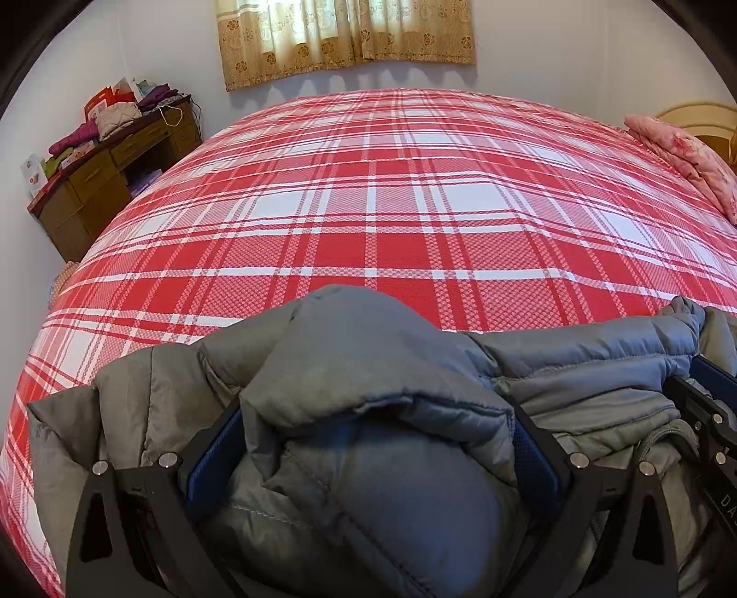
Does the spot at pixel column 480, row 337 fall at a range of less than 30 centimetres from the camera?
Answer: yes
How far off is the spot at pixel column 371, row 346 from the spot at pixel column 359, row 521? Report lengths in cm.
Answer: 5.2 centimetres
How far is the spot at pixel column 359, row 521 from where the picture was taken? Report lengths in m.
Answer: 0.064 metres
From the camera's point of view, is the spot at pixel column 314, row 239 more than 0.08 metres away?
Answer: yes
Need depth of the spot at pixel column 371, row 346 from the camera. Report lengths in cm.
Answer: 8.1 centimetres
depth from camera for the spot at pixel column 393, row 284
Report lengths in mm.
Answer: 151 millimetres
